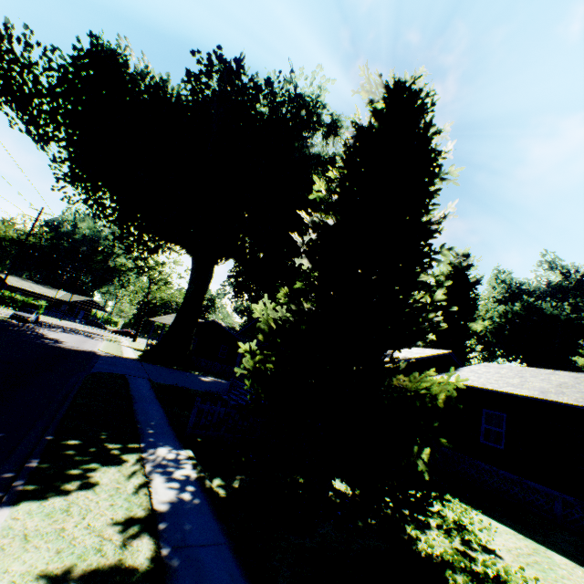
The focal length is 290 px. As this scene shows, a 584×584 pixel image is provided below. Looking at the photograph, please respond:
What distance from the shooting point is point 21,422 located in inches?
292

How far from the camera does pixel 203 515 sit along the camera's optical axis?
5.32m

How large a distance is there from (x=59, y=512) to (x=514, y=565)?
31.6ft

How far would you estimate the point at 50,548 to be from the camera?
145 inches

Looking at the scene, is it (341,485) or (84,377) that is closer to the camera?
(341,485)

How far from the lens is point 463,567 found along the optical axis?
607 cm

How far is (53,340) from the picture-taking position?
82.2 ft

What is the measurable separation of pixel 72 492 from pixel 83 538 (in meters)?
1.28

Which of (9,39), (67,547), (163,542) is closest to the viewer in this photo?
(67,547)

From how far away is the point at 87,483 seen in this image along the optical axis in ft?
17.5

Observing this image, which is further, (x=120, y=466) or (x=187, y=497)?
(x=120, y=466)

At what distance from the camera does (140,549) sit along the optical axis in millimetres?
4078

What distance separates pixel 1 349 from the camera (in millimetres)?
15695

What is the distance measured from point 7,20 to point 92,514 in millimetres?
33808

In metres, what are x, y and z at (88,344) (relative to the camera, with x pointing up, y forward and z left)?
(-5.36, 29.84, 20.84)

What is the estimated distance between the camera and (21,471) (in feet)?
16.9

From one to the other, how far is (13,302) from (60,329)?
26781mm

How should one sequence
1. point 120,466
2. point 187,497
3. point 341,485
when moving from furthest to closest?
point 341,485 > point 120,466 > point 187,497

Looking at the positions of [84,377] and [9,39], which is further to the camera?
[9,39]

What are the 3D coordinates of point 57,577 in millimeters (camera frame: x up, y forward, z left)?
(-3254, 3332, 2671)

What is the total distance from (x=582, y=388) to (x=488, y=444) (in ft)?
15.9

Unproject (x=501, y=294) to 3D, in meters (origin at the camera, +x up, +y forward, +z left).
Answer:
(-0.44, 56.53, -40.54)

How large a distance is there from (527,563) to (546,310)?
160ft
